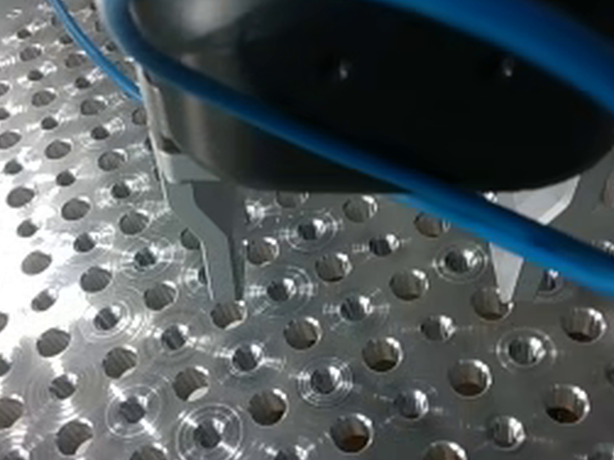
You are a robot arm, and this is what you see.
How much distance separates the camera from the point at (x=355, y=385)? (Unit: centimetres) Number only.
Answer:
16.6
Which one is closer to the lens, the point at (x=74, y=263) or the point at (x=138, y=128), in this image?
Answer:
point at (x=74, y=263)
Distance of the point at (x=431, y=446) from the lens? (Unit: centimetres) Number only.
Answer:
15.4
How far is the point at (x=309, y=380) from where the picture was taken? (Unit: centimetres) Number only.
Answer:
16.9
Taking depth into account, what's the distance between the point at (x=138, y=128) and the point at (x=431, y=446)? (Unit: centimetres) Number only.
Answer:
13.7
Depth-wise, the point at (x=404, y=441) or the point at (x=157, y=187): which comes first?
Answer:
point at (x=404, y=441)
